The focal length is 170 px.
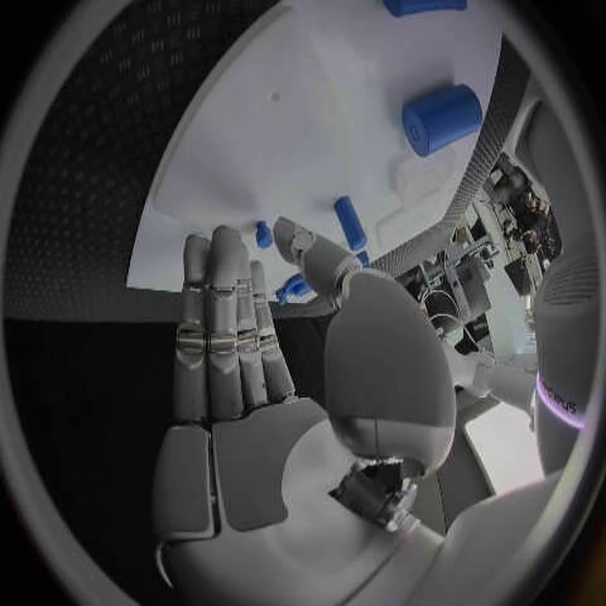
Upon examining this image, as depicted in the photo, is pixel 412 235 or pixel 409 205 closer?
pixel 409 205

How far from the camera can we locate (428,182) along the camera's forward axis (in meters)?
0.156

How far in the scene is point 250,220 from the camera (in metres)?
0.128

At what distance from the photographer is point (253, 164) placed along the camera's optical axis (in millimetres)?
92

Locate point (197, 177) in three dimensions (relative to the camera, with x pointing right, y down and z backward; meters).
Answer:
(-0.059, -0.059, -0.079)

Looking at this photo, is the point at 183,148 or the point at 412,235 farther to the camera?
the point at 412,235

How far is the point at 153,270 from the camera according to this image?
128 mm

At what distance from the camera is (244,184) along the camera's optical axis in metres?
0.101

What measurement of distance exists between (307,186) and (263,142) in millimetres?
50

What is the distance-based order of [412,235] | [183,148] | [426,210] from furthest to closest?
[412,235] → [426,210] → [183,148]

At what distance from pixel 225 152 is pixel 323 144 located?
0.065 meters

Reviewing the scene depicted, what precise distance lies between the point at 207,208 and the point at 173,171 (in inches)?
1.38

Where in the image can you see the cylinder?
(442, 118)

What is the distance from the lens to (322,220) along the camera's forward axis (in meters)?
0.163

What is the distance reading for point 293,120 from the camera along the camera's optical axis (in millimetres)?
77

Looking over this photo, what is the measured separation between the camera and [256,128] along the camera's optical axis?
0.073 m

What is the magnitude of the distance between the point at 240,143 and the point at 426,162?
18.0 centimetres

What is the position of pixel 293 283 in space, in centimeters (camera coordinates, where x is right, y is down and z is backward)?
(-0.8, -2.4, -27.5)
